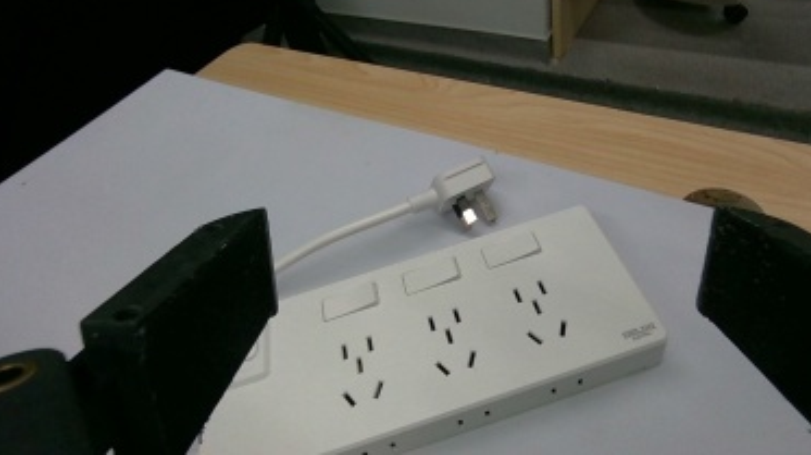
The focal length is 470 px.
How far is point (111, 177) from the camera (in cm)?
39.8
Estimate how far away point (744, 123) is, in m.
1.182
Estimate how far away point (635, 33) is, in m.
1.523
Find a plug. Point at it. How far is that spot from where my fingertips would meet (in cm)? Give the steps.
Where the fingertips would meet: pixel (482, 221), depth ≈ 11.2 cm
Plug: pixel (464, 183), depth ≈ 27.8 cm
Ahead = object depth - fingertip depth = 27.8 - 11.2 = 16.6 cm
Right of the fingertips ≈ 0.2 cm
Down from the fingertips ≈ -1.2 cm
Total distance = √(ahead² + right² + down²) = √(16.6² + 0.2² + (-1.2)²) = 16.6 cm
